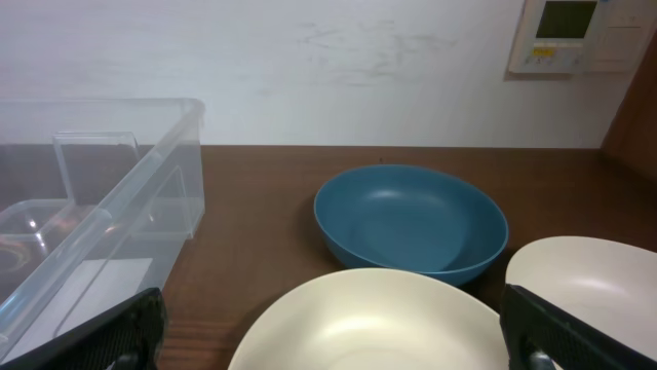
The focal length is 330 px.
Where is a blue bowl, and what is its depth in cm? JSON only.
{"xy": [407, 219], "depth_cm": 41.7}
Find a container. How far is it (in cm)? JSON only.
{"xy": [104, 200], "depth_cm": 20.9}
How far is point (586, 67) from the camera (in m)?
0.554
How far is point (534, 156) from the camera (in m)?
0.595
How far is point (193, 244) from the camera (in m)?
0.377
